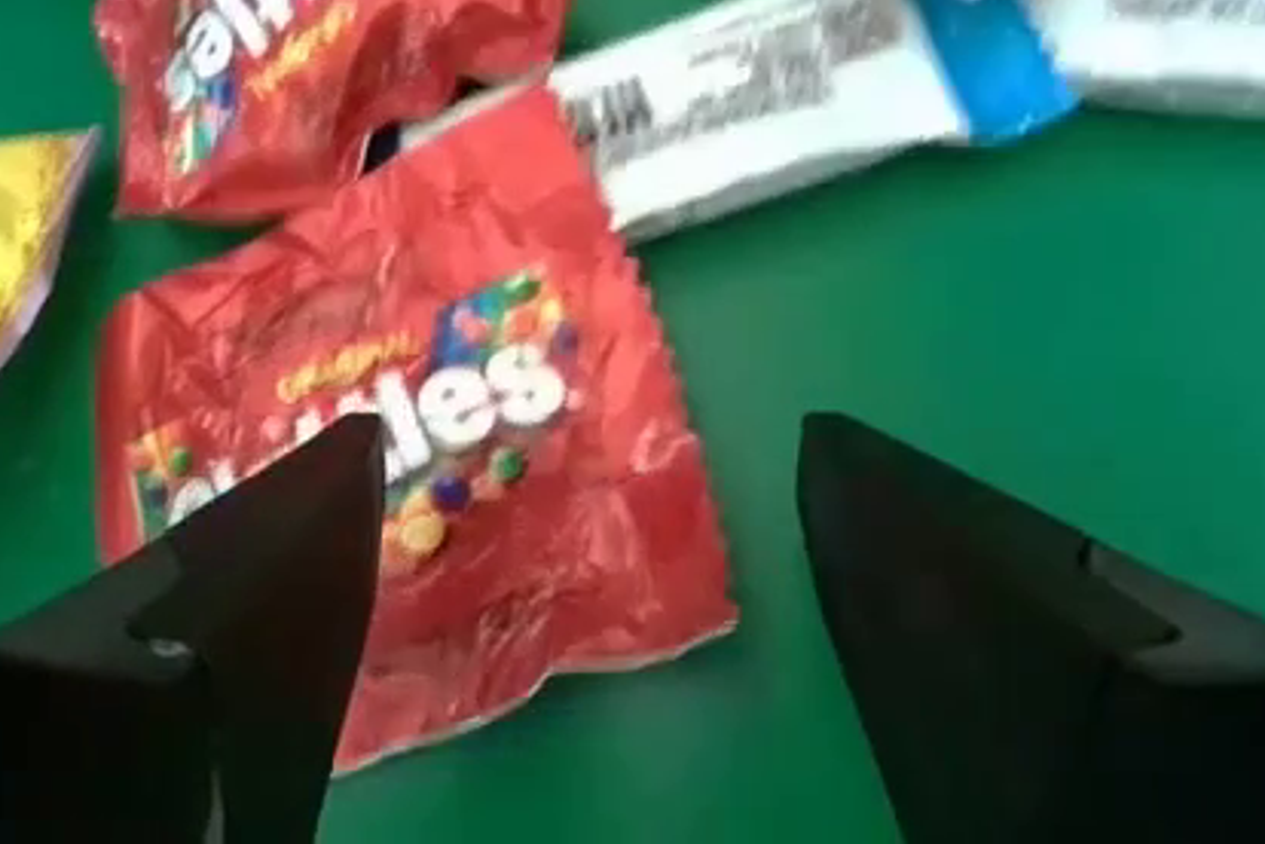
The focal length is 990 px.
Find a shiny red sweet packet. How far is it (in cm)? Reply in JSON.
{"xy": [435, 307], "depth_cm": 12.9}
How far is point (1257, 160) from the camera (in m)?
0.12
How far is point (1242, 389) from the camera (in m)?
0.11
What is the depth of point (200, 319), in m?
0.14
